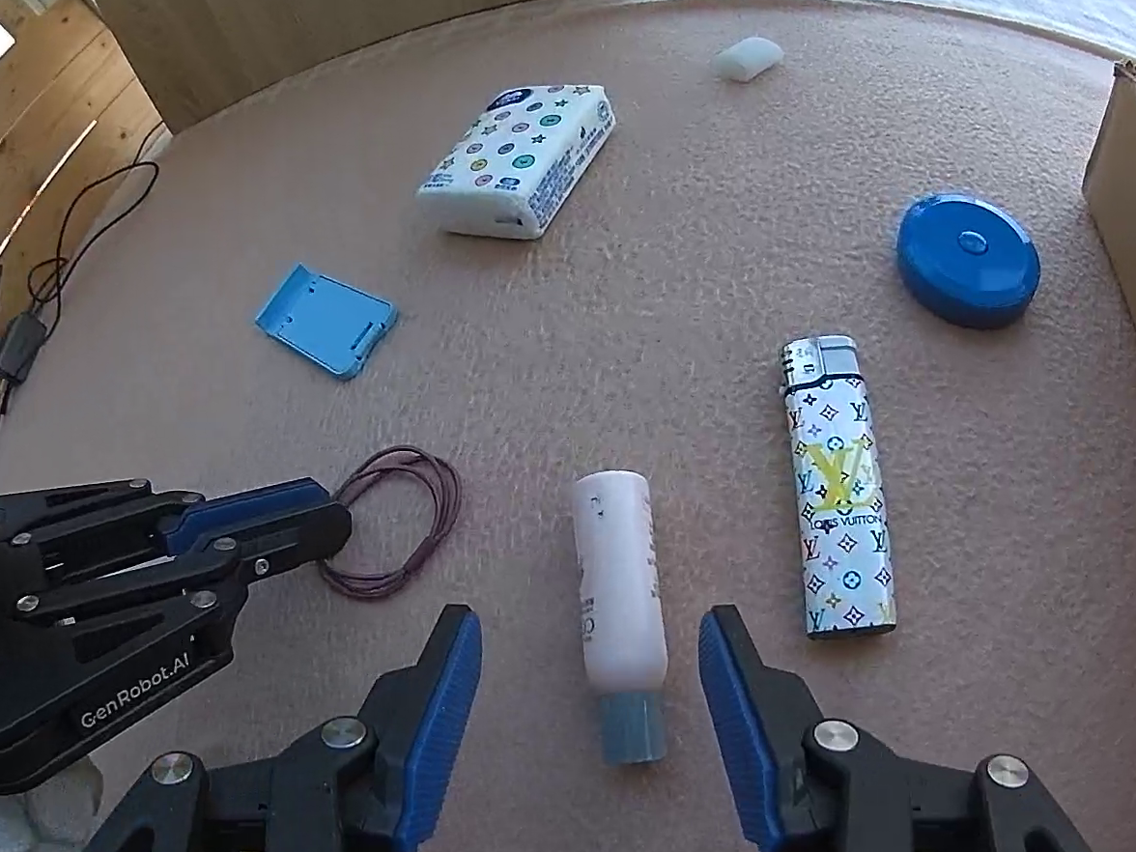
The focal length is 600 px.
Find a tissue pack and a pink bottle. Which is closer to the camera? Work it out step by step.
Tissue pack: at (519, 159), depth ≈ 19.9 cm
Pink bottle: at (619, 580), depth ≈ 14.0 cm
Comparison: 14.0 < 19.9
Closer to the camera: pink bottle
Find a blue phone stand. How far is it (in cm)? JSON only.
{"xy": [324, 325], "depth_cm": 23.1}
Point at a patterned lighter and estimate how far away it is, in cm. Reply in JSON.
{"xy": [841, 505], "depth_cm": 13.8}
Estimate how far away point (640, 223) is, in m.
0.206
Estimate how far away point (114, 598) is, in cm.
10.9
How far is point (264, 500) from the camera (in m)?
0.172
